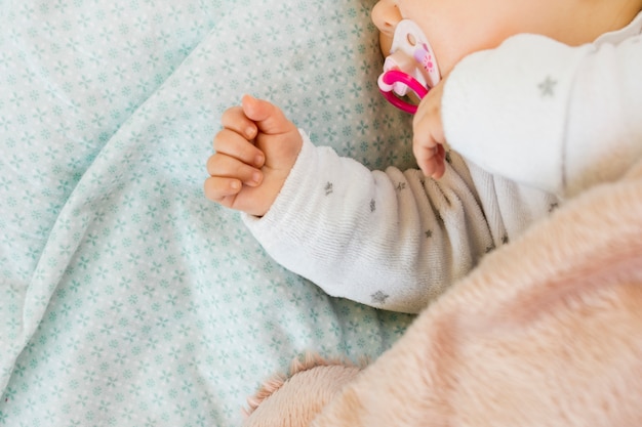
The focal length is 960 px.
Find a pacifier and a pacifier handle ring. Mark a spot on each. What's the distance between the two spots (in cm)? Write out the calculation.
Pacifier: at (408, 67), depth ≈ 50.8 cm
Pacifier handle ring: at (405, 81), depth ≈ 50.7 cm
Difference across the image ≈ 0.8 cm
Depth difference = 50.8 - 50.7 = 0.1 cm
Straight-line distance = √(difference across the image² + depth difference²) = √(0.8² + 0.1²) = 0.8 cm
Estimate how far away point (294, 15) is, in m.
0.536
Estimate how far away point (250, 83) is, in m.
0.532
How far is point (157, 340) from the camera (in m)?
0.555
